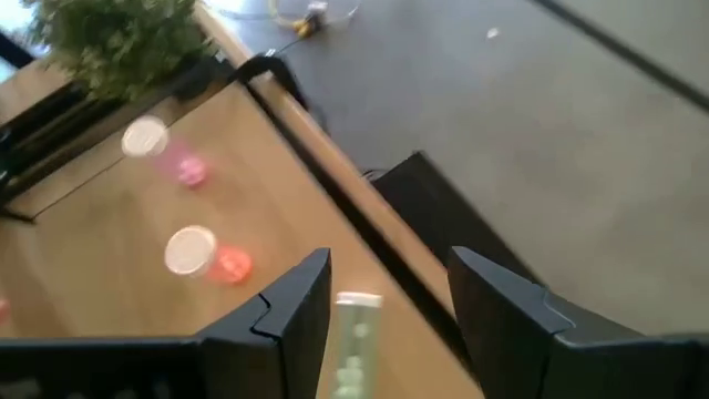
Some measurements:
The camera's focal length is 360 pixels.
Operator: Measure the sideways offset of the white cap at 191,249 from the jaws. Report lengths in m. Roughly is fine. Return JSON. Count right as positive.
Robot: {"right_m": -0.10}
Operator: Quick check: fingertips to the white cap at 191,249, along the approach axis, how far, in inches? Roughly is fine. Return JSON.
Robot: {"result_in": 3}
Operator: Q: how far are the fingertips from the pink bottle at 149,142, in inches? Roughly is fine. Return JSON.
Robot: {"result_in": 8}
